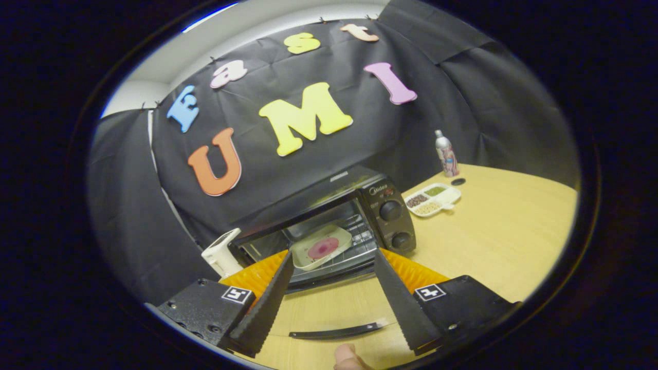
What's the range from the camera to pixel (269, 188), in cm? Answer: 68.4cm.
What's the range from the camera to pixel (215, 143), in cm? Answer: 61.5cm.
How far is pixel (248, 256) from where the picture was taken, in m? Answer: 0.292m.
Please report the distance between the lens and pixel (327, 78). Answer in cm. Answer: 58.4cm.
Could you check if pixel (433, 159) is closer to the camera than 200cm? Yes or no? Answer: Yes.
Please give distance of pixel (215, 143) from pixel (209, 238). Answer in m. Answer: 0.592m.
